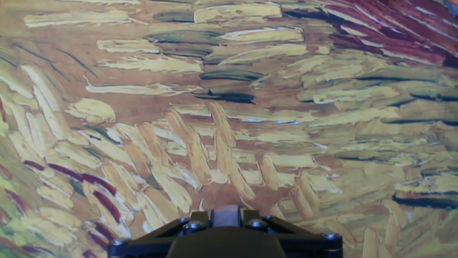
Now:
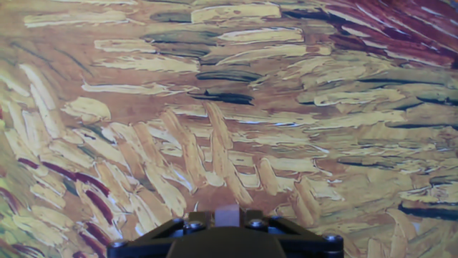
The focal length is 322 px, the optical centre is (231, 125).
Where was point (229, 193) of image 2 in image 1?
[233, 189]
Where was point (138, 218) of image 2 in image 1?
[145, 216]
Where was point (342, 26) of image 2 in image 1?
[341, 26]
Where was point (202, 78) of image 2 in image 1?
[205, 78]
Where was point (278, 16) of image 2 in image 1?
[279, 15]
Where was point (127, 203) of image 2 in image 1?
[134, 201]
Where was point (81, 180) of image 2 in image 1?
[88, 180]
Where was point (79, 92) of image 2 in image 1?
[83, 93]
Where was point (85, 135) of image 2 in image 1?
[91, 136]
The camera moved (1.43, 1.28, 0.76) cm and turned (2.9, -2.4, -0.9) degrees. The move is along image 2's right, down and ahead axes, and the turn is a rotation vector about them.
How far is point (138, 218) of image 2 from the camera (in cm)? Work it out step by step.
Same point in image 1: (145, 216)
Lens distortion: small
Corrected for the turn = (145, 216) rotated by (-2.9, 2.4, 0.9) degrees = (157, 232)
Shift in x = 157 − 138 = 19 px
Pixels from centre = 157 − 231 = -74 px
Depth = (focal length × move right − pixels from centre × move ahead) ÷ shift = (322 × 1.43 − (-74) × 0.76) ÷ 19 = (460.46 − (-56.24)) ÷ 19 = 516.7 ÷ 19 = 27.2 cm
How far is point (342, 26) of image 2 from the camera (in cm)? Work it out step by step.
Same point in image 1: (341, 26)
Lens distortion: small
Corrected for the turn = (341, 26) rotated by (-2.9, 2.4, 0.9) degrees = (356, 44)
Shift in y = 44 − 26 = 18 px
Pixels from centre = 44 − 125 = -81 px
Depth = (focal length × move down − pixels from centre × move ahead) ÷ shift = (322 × 1.28 − (-81) × 0.76) ÷ 18 = (412.16 − (-61.56)) ÷ 18 = 473.72 ÷ 18 = 26.3 cm
